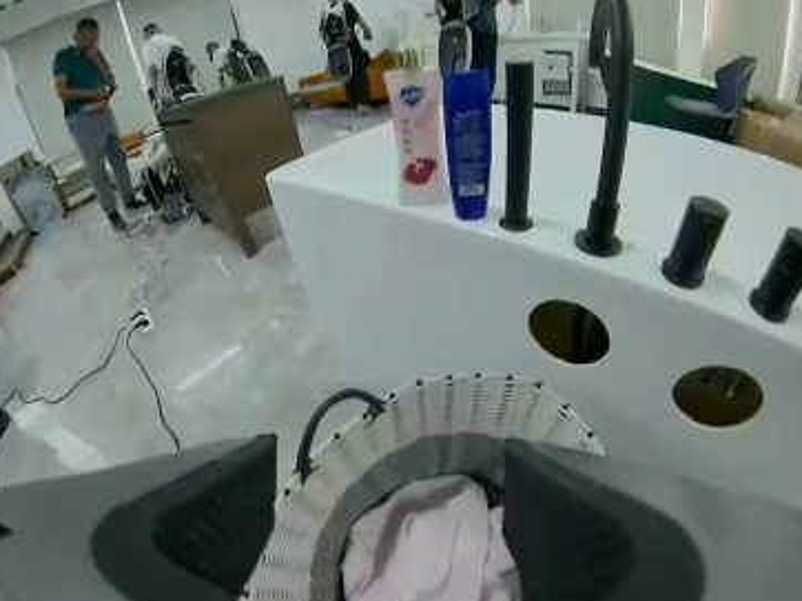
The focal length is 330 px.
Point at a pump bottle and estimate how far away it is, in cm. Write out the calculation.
Location: (422, 140)
Opposite edges: (411, 68), (420, 206)
Apparent size = sqrt((420 - 411)^2 + (206 - 68)^2) = 138 px
Actual size ≈ 18.8 cm
Depth = focal length * actual size / apparent size = 330 * 18.8 / 138 = 45.0 cm
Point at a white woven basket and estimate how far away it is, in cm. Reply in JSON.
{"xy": [284, 566], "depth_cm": 35.1}
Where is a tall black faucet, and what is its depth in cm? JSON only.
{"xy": [614, 134], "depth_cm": 29.1}
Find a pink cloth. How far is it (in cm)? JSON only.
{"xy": [430, 579], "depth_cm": 38.8}
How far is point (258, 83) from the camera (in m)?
1.34
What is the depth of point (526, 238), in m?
0.39
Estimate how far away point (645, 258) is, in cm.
32.8
